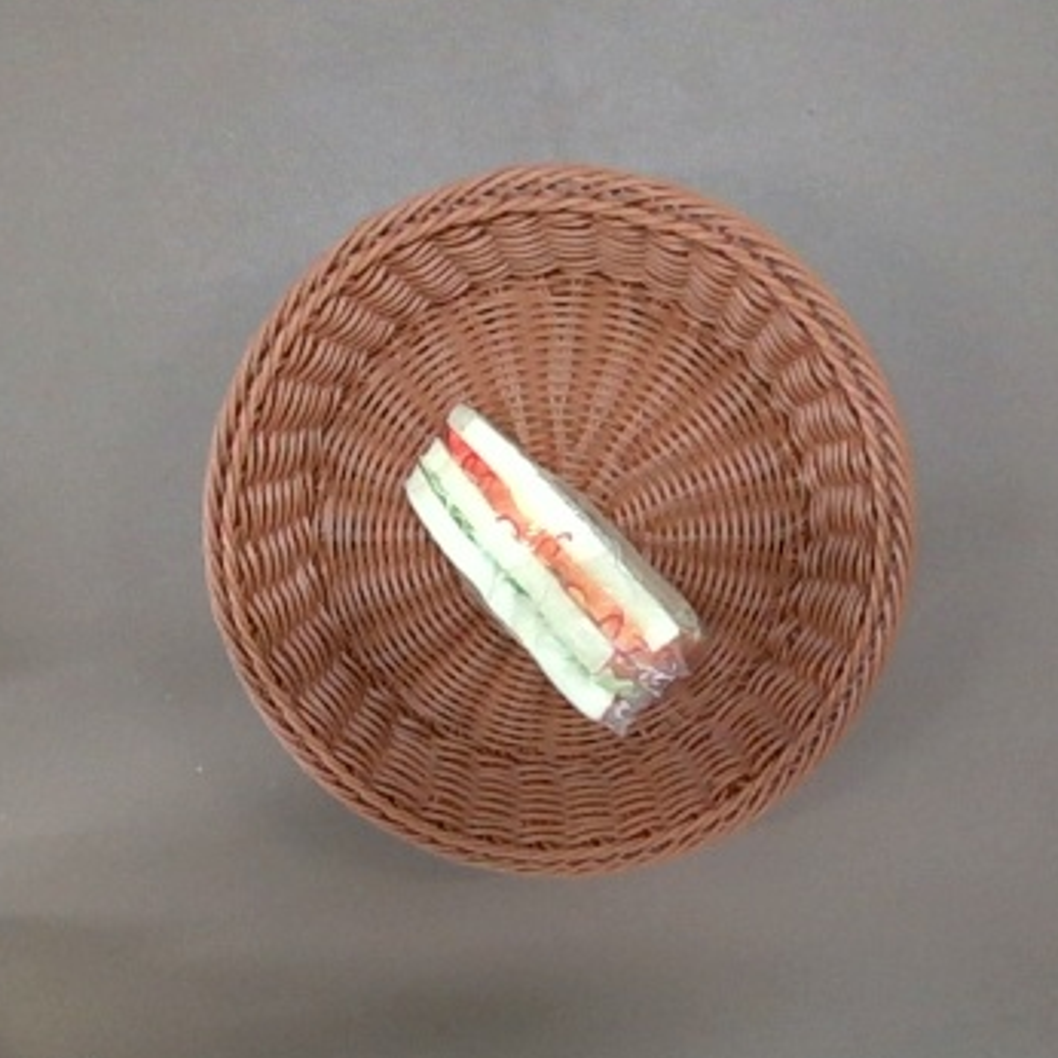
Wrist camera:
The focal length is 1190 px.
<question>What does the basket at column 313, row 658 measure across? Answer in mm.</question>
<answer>Approximately 290 mm</answer>
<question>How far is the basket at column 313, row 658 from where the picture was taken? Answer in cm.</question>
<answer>Approximately 52.9 cm</answer>
